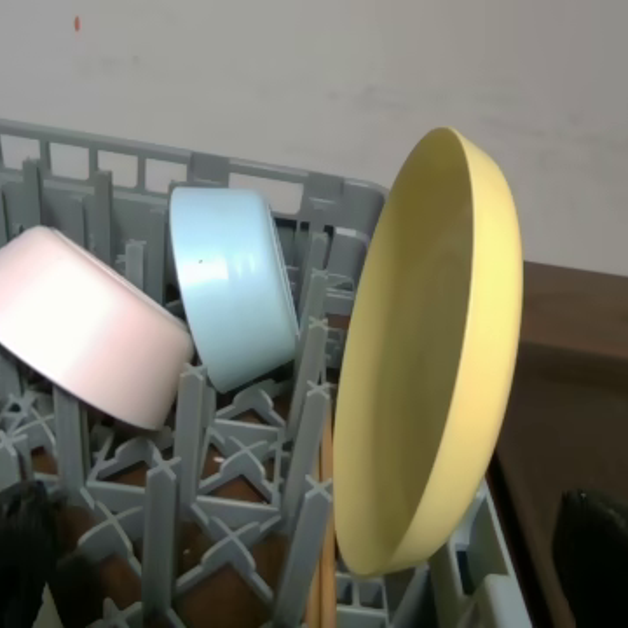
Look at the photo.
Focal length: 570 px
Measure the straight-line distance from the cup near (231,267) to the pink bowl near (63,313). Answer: around 79 millimetres
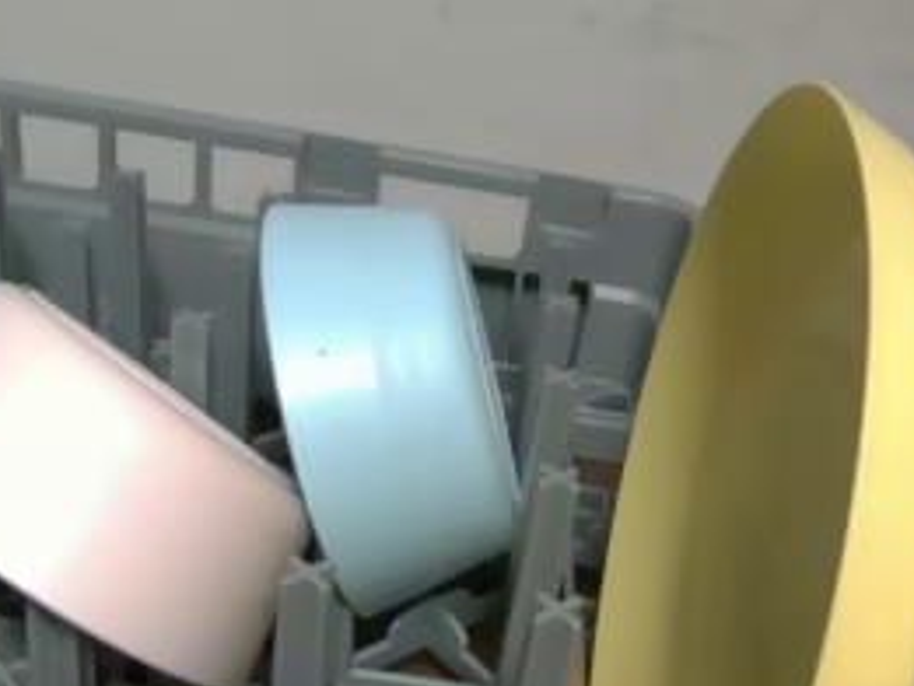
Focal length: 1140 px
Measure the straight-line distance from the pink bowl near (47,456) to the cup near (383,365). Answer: around 79 millimetres
